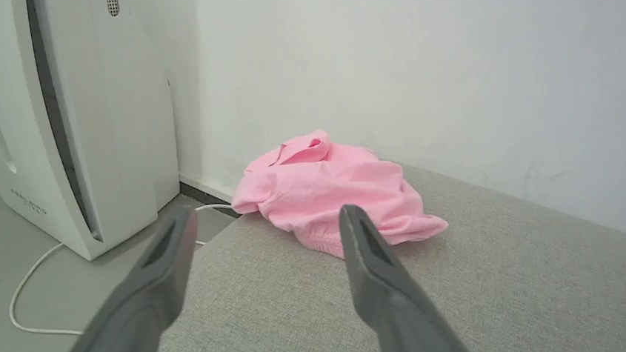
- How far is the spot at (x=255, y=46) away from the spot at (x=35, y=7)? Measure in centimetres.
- about 40.5 centimetres
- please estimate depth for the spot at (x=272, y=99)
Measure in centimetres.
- about 82.8 centimetres
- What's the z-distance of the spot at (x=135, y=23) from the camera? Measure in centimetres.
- about 73.5 centimetres
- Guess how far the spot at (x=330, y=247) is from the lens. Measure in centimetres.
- about 34.4 centimetres
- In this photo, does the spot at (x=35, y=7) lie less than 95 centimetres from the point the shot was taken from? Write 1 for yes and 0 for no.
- 1
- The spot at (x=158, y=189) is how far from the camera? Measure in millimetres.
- about 986 millimetres
